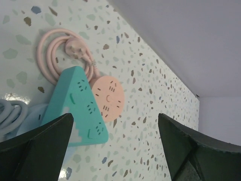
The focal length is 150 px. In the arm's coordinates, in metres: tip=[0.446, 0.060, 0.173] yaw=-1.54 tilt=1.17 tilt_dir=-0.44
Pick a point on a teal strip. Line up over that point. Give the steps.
Teal strip: pixel (81, 107)
Going straight down, the gripper lands at: (51, 113)
Error right in the image ~ 0.020 m
Error up in the image ~ 0.009 m
Image right, in the arm's axes = (cos(yaw), sin(yaw)) = (cos(-1.54), sin(-1.54)) = (0.031, -1.000)
Image up, in the arm's axes = (-sin(yaw), cos(yaw)) = (1.000, 0.031)
Move = error right * image right + error up * image up = 0.020 * (0.031, -1.000) + 0.009 * (1.000, 0.031) = (0.010, -0.020) m
Goal = tip + move = (0.446, 0.060) + (0.010, -0.020) = (0.456, 0.040) m
Length of the move = sqrt(0.010**2 + (-0.020)**2) = 0.022 m
Lined up to begin with (within 0.02 m)? 0.022 >= 0.02, so no
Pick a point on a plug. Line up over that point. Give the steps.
Plug: pixel (75, 46)
Going straight down, the gripper lands at: (51, 113)
Error right in the image ~ 0.022 m
Error up in the image ~ 0.120 m
Image right, in the arm's axes = (cos(yaw), sin(yaw)) = (cos(-1.54), sin(-1.54)) = (0.031, -1.000)
Image up, in the arm's axes = (-sin(yaw), cos(yaw)) = (1.000, 0.031)
Move = error right * image right + error up * image up = 0.022 * (0.031, -1.000) + 0.120 * (1.000, 0.031) = (0.121, -0.018) m
Goal = tip + move = (0.446, 0.060) + (0.121, -0.018) = (0.567, 0.042) m
Length of the move = sqrt(0.121**2 + (-0.018)**2) = 0.122 m
Lined up to begin with (within 0.02 m)? 0.122 >= 0.02, so no
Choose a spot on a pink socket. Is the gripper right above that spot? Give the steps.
Pink socket: pixel (108, 98)
Going straight down, the gripper lands at: (51, 113)
Error right in the image ~ 0.106 m
Error up in the image ~ 0.031 m
Image right, in the arm's axes = (cos(yaw), sin(yaw)) = (cos(-1.54), sin(-1.54)) = (0.031, -1.000)
Image up, in the arm's axes = (-sin(yaw), cos(yaw)) = (1.000, 0.031)
Move = error right * image right + error up * image up = 0.106 * (0.031, -1.000) + 0.031 * (1.000, 0.031) = (0.034, -0.105) m
Goal = tip + move = (0.446, 0.060) + (0.034, -0.105) = (0.480, -0.045) m
Length of the move = sqrt(0.034**2 + (-0.105)**2) = 0.110 m
Lined up (within 0.02 m)? 0.110 >= 0.02, so no
